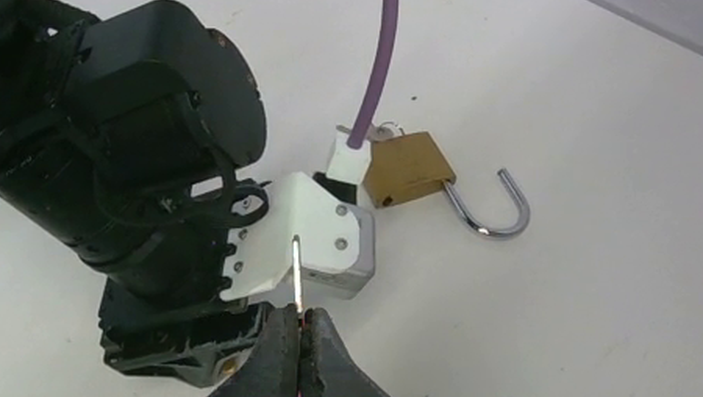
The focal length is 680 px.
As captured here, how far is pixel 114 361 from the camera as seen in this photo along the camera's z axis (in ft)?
1.159

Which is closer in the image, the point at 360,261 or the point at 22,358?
the point at 360,261

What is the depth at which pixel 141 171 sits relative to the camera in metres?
0.261

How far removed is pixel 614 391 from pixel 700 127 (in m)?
0.262

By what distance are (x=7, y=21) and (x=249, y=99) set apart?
9.7 cm

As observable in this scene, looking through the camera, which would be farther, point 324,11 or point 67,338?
point 324,11

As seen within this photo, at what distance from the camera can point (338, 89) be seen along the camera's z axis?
595 mm

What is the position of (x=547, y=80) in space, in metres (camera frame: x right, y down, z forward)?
(0.170, -0.102, 0.609)

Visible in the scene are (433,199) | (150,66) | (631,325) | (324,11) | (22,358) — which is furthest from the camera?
(324,11)

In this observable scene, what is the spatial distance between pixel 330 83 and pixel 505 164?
0.167 meters

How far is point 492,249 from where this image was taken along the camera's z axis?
0.500m

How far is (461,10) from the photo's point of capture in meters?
0.667

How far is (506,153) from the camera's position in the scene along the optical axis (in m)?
0.555

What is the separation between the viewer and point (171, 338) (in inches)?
13.35

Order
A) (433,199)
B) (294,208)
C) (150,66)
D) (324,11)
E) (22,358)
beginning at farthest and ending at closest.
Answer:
(324,11) > (433,199) > (22,358) > (294,208) > (150,66)

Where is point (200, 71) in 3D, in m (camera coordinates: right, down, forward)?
(-0.056, -0.046, 0.248)

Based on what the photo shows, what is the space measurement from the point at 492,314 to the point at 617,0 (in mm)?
391

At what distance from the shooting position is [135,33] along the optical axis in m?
0.240

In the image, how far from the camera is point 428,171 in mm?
523

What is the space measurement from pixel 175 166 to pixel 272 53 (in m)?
0.380

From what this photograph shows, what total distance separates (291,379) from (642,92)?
0.578 meters

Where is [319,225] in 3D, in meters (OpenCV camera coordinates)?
(-0.015, 0.013, 0.311)

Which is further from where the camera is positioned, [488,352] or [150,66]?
[488,352]
